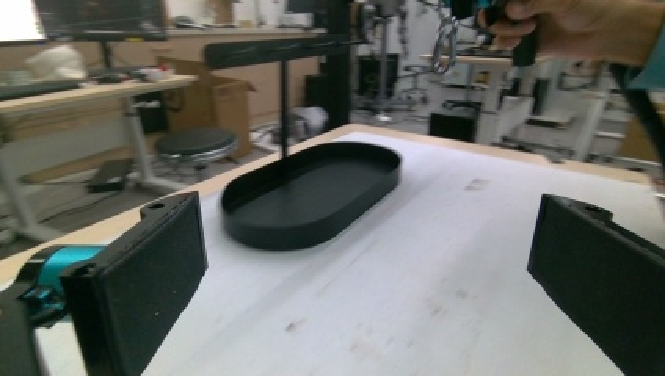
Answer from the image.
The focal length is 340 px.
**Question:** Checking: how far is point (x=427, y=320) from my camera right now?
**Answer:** 26.4 cm.

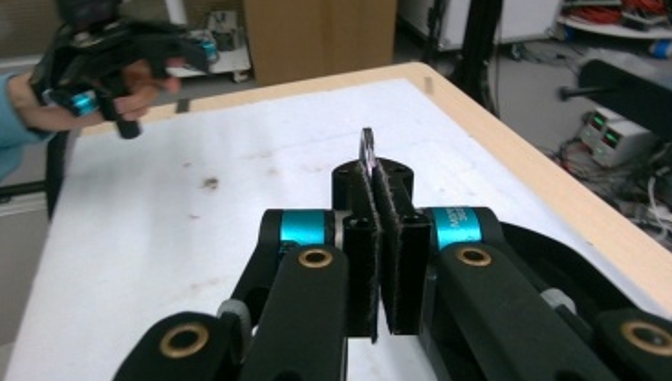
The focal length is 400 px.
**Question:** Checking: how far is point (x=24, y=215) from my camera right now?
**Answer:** 143.1 cm.

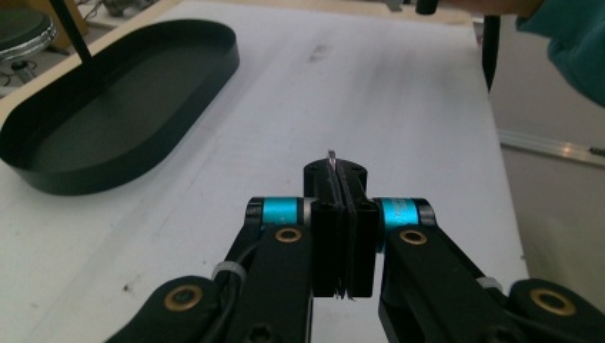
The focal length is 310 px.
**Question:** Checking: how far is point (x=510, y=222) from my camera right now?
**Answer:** 23.9 cm.

